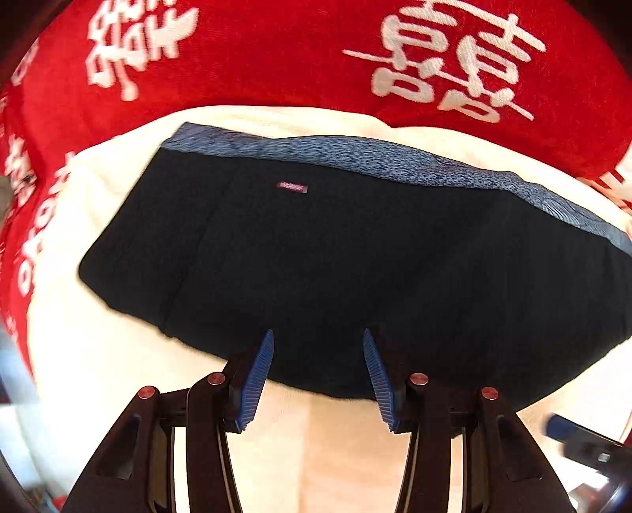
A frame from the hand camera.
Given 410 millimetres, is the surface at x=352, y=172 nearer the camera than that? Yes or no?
Yes

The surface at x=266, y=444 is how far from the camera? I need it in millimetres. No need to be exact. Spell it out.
One hundred fifty-five millimetres

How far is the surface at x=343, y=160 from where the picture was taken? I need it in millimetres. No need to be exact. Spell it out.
Two hundred nine millimetres

